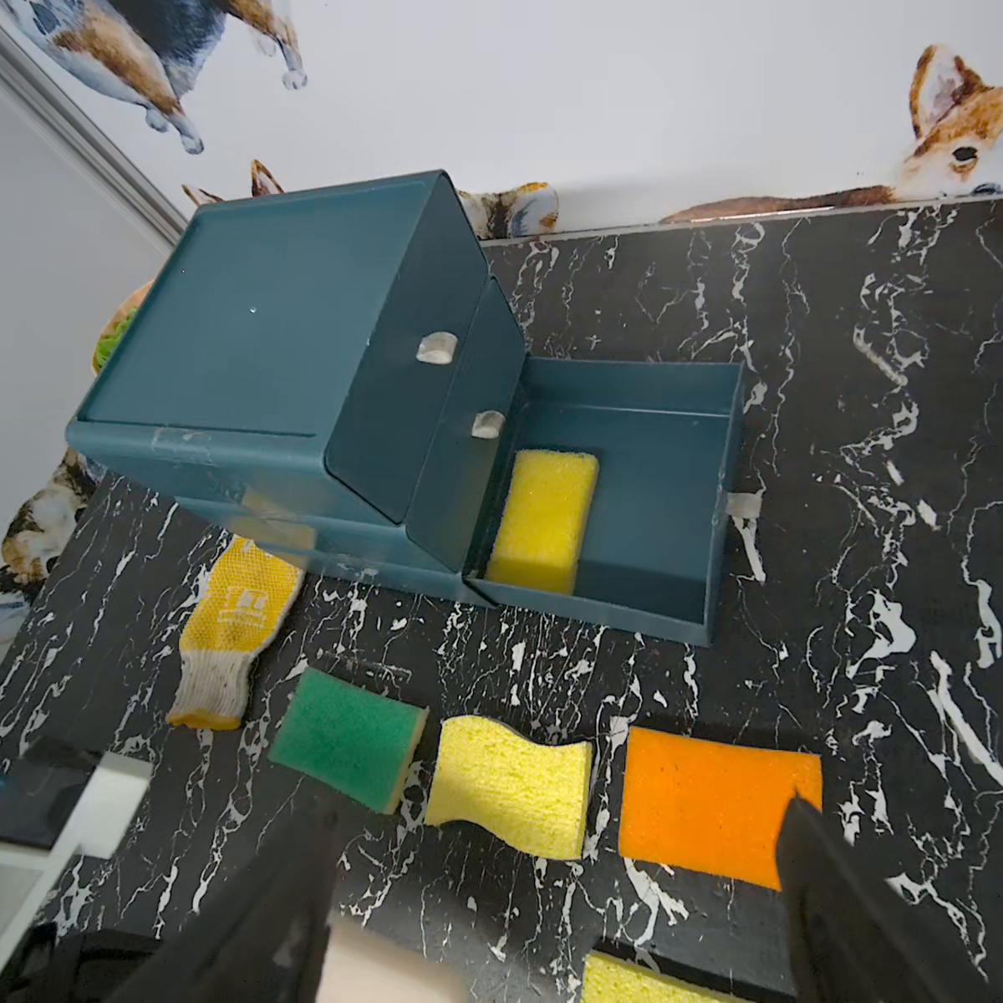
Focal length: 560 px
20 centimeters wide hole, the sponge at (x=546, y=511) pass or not Yes.
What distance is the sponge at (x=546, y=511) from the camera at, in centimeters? 45.1 centimeters.
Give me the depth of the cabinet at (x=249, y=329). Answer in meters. 0.325 meters.
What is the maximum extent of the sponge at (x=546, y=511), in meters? 0.109 meters.
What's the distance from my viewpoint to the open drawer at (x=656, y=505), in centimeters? 44.7 centimeters.
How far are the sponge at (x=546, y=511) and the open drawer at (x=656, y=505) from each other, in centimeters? 8.8 centimeters.
